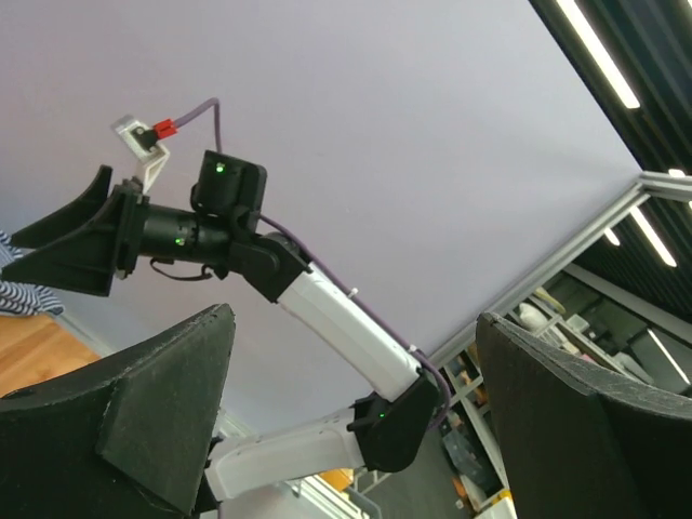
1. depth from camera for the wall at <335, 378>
Approximately 34.2 in.
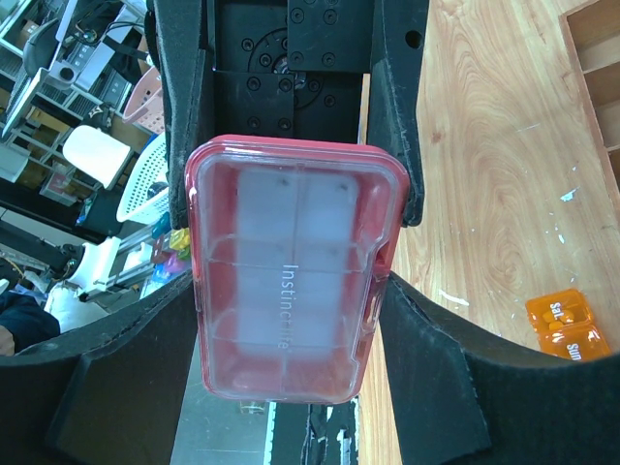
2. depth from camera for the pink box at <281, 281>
Approximately 5.0 in.
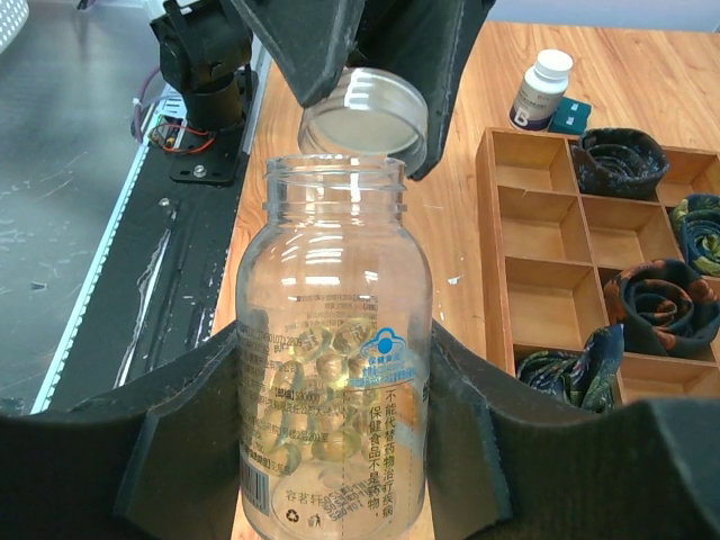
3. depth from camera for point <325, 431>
Approximately 3.8 in.
